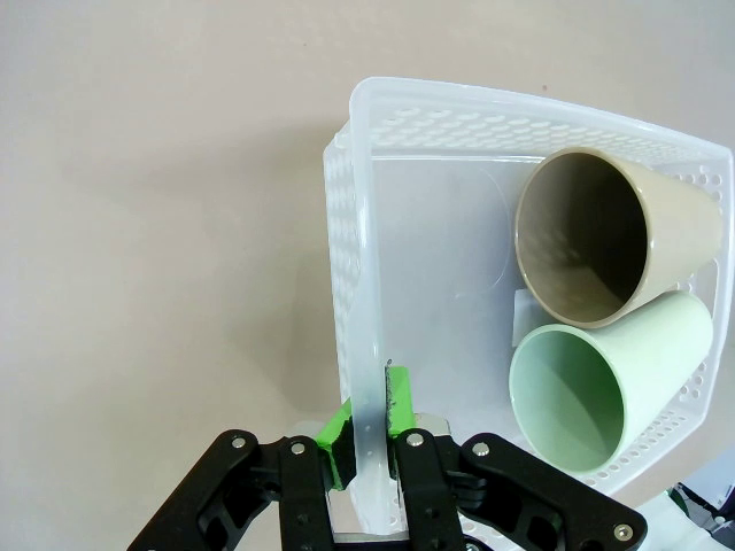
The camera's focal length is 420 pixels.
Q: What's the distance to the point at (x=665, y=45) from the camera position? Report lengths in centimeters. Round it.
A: Approximately 25 centimeters.
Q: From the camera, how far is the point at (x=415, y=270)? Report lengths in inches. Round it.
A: Somewhere near 10 inches.
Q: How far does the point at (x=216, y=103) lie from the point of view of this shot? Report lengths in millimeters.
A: 205 millimeters.
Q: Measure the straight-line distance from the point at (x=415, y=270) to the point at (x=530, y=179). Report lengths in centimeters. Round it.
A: Approximately 9 centimeters.
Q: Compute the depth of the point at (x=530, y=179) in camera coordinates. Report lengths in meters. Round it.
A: Maybe 0.21 meters.
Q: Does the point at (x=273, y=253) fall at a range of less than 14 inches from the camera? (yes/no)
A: Yes
